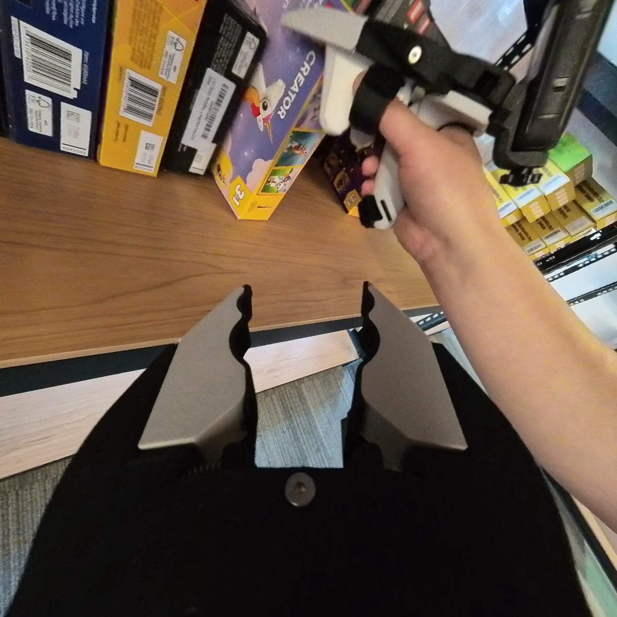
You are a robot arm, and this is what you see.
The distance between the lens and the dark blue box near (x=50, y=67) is 15.9 cm.
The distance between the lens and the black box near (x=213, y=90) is 21.6 cm.
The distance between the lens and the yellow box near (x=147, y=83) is 18.4 cm.
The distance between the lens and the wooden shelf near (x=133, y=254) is 20.0 cm.
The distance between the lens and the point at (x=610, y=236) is 65.8 cm.
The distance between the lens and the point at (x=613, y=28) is 59.3 cm.
